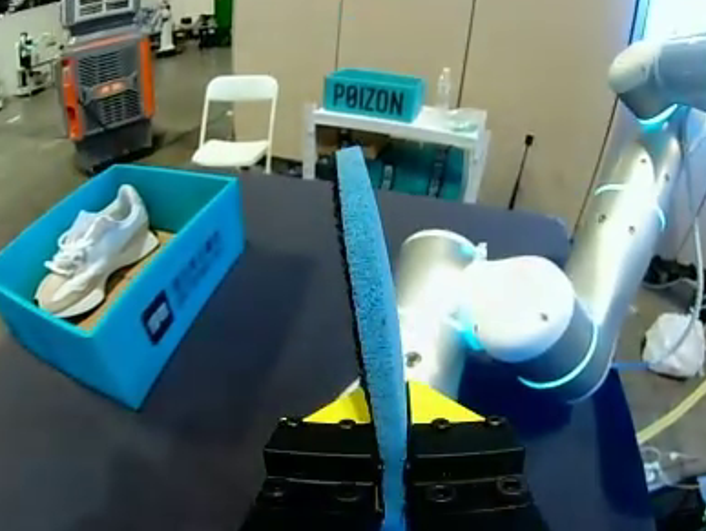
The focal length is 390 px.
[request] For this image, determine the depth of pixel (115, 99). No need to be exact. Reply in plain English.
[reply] The camera sees pixel (115, 99) at a depth of 8 feet.
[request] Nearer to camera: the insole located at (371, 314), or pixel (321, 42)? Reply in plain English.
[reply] Between the insole located at (371, 314) and pixel (321, 42), the one that comes first in depth is the insole located at (371, 314).
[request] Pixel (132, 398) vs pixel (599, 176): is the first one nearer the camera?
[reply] yes
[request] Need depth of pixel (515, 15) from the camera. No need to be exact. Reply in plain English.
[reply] The photo places pixel (515, 15) at a depth of 5 feet.
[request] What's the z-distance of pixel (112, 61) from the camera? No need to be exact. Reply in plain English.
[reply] The photo places pixel (112, 61) at a depth of 7 feet.
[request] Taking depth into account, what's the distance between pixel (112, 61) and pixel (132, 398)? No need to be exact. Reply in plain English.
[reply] The actual distance between pixel (112, 61) and pixel (132, 398) is close to 10 feet.
